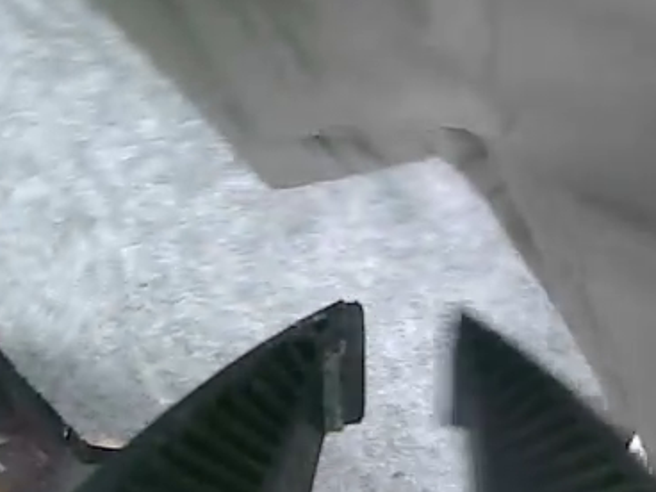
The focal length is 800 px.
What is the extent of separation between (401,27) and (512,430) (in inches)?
4.03

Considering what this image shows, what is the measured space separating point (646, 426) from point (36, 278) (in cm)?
17.8

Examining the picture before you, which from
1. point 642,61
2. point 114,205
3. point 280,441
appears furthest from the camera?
point 114,205

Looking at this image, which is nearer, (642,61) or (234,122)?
(642,61)

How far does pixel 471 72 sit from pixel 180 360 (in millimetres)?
122

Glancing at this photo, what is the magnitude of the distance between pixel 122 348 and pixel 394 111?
11.1 centimetres

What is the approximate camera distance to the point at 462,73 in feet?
0.58

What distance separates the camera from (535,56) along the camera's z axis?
0.568ft

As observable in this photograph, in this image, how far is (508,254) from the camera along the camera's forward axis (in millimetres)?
205

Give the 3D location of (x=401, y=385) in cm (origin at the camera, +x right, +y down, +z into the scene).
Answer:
(2.2, 4.1, 23.6)

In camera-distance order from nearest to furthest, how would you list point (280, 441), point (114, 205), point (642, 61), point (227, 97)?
1. point (280, 441)
2. point (642, 61)
3. point (227, 97)
4. point (114, 205)

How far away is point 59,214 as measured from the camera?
0.22 m

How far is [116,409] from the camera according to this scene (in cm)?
25.7

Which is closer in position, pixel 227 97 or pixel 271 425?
pixel 271 425

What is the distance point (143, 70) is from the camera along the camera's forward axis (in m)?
0.19

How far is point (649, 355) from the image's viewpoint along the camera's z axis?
0.711 ft

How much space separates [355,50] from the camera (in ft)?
0.59

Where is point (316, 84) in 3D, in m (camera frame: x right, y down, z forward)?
(-0.003, -0.037, 0.185)

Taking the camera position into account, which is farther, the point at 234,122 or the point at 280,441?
the point at 234,122

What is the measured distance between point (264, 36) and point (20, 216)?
0.09 metres

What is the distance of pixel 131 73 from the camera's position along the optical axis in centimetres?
19.1

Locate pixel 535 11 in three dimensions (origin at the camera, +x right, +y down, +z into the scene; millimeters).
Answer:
(45, -51, 168)
